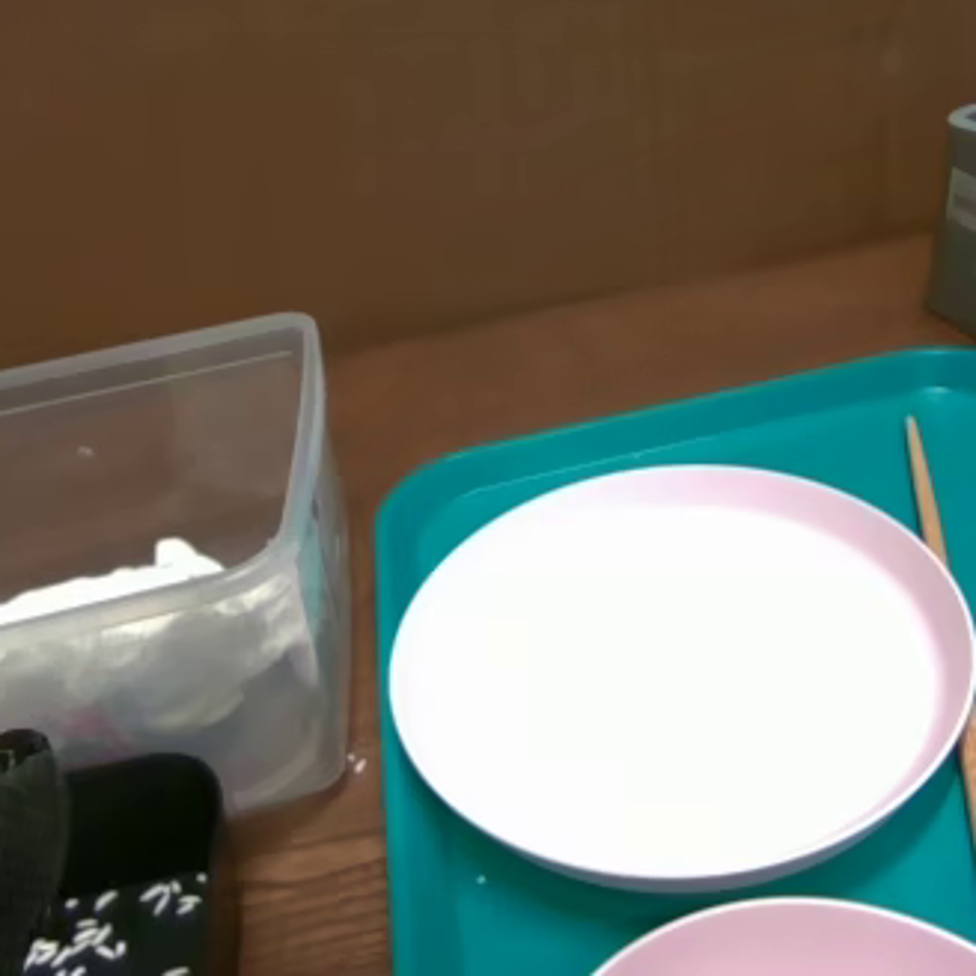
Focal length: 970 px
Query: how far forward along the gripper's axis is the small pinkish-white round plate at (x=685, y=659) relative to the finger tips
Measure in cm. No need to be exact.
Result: 19
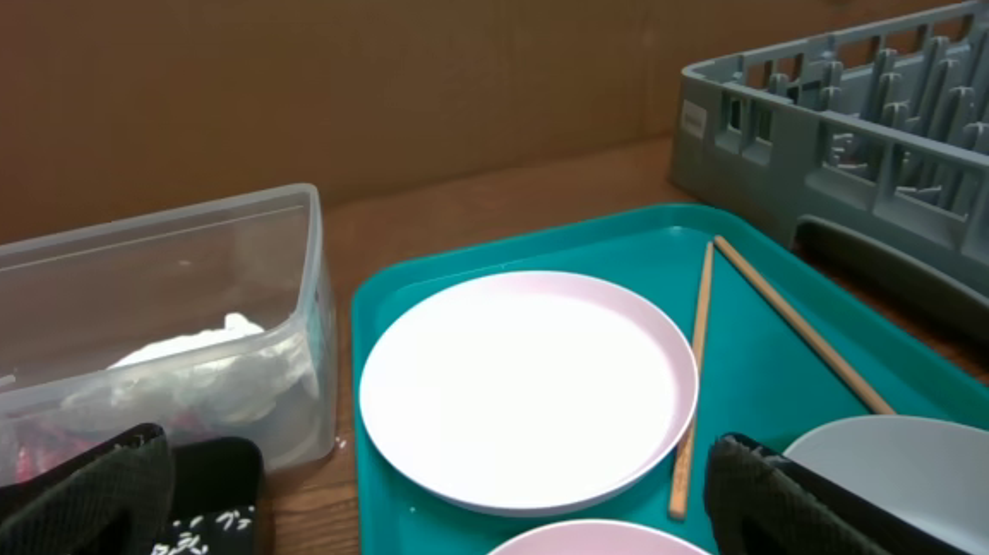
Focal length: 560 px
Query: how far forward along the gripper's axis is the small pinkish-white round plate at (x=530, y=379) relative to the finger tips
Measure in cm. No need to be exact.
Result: 20
